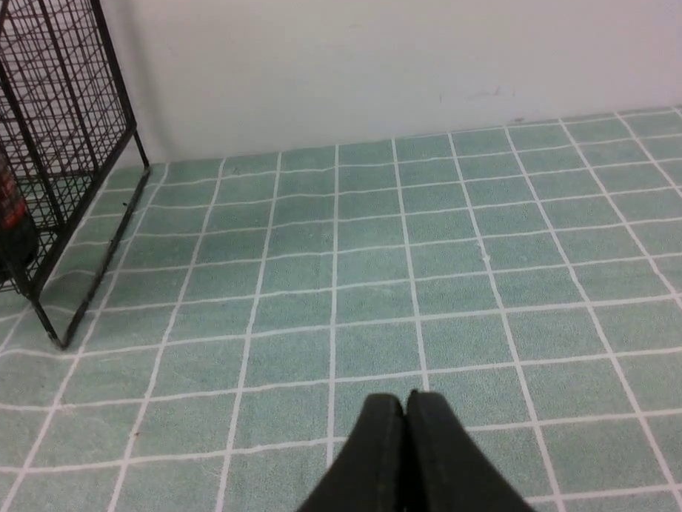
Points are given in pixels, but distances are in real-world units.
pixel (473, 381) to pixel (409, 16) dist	12.4 in
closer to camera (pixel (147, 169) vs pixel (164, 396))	pixel (164, 396)
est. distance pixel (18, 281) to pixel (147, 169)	9.0 in
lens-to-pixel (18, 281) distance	14.9 in
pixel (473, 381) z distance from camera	13.2 in
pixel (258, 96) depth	22.3 in
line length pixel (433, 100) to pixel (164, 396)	13.2 in
